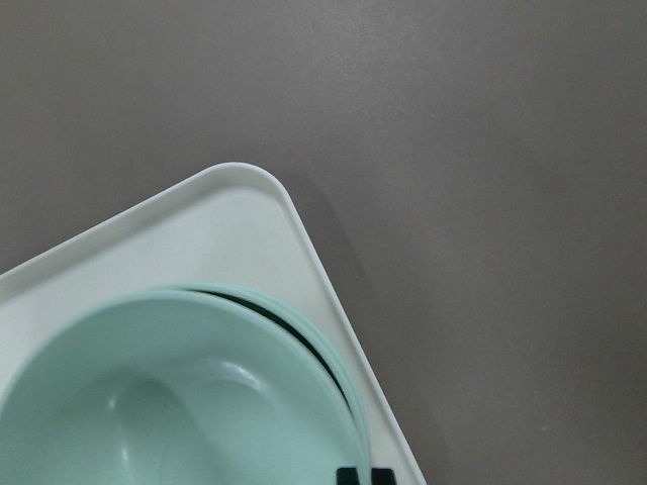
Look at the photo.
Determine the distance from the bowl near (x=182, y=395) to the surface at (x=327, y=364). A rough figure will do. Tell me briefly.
They're about 7 centimeters apart.
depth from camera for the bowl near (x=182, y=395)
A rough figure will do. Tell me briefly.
About 22 centimeters from the camera.
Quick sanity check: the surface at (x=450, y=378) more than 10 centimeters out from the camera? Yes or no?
yes
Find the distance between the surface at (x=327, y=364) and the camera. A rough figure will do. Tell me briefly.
The depth is 23 centimeters.
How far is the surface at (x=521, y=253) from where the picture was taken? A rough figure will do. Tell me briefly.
Estimated at 24 centimeters.
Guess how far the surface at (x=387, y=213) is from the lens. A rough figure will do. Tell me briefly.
That's 25 centimeters.
